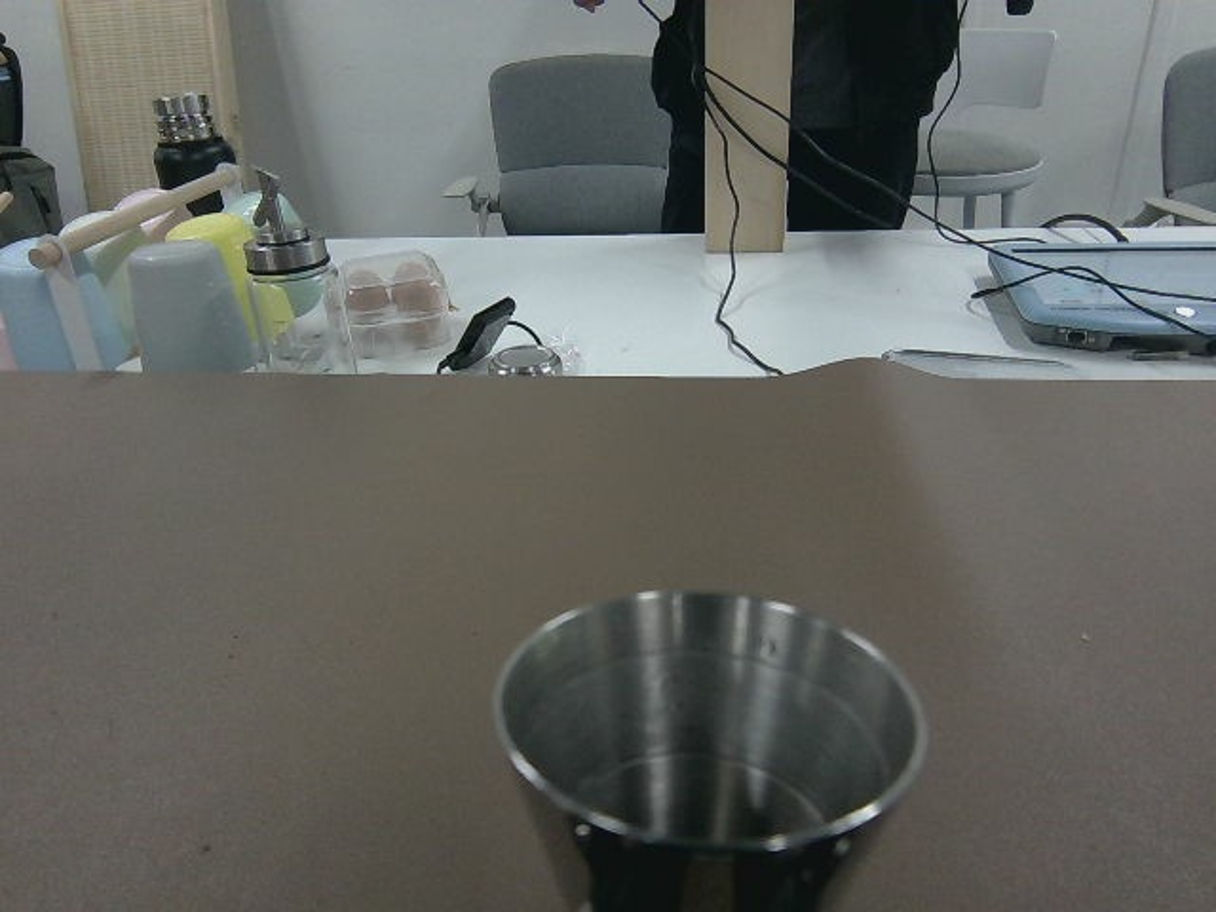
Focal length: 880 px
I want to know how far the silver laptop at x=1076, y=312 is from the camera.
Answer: About 76.1cm.
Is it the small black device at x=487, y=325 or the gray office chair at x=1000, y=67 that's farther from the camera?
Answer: The gray office chair.
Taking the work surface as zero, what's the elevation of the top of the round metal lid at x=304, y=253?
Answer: About 5.9cm.
